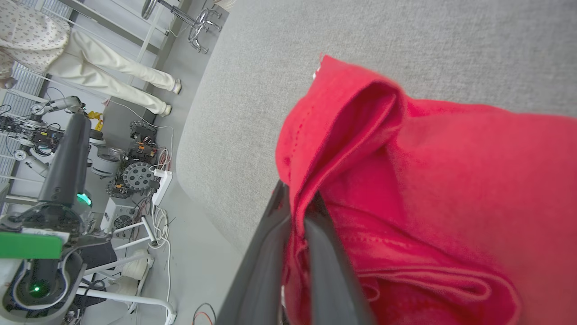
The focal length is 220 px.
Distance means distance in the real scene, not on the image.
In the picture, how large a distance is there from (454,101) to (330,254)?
0.125 m

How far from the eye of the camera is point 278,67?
265 mm

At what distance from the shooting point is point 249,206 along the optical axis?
0.252 metres

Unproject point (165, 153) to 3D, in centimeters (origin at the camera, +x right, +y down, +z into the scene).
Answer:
(-104.9, -6.1, 187.7)

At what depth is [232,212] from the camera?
279 millimetres

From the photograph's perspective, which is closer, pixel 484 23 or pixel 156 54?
pixel 484 23

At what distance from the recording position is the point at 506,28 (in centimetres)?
11.9

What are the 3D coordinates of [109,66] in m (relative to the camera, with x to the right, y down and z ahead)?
(-1.426, -0.754, 1.714)

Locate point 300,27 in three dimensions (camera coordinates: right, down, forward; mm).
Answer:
(15, -156, 257)

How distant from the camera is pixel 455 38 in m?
0.137

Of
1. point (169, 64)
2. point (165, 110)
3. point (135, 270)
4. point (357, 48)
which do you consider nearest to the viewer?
point (357, 48)

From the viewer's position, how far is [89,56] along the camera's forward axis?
161.0cm

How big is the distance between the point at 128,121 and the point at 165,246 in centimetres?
125.7

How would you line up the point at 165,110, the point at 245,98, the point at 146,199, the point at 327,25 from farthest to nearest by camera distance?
the point at 165,110 > the point at 146,199 > the point at 245,98 > the point at 327,25

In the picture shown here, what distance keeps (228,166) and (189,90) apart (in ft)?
6.143

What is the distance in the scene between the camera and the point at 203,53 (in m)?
1.841

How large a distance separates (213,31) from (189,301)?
186.4 cm

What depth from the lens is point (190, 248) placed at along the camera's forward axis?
4.019 feet

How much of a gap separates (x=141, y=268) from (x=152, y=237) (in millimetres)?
198

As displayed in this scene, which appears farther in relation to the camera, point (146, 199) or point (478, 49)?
point (146, 199)

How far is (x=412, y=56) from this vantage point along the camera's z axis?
0.503 ft

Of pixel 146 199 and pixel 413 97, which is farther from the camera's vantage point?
pixel 146 199

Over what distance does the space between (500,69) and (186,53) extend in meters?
2.636
